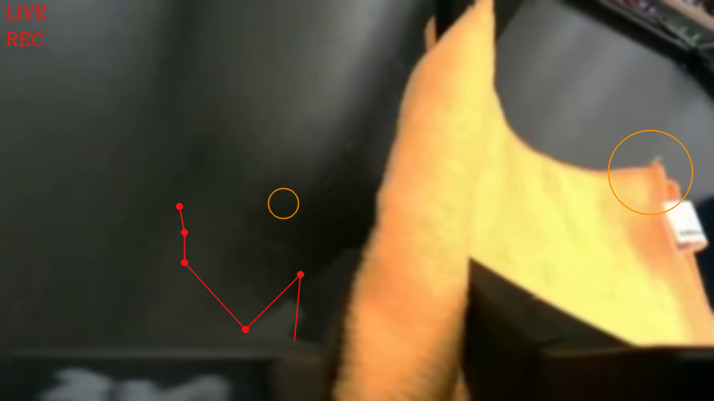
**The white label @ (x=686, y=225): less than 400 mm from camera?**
Yes

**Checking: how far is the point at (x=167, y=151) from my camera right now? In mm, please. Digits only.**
129

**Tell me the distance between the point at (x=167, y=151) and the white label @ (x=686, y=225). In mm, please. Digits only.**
218

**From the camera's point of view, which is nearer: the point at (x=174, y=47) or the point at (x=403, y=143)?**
point at (x=403, y=143)

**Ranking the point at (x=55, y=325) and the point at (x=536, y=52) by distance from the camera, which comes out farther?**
point at (x=536, y=52)

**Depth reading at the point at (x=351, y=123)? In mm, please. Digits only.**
176

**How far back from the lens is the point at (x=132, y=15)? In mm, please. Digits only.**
163

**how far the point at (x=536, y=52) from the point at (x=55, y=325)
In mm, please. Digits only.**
370

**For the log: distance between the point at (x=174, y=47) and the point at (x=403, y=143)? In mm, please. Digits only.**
120

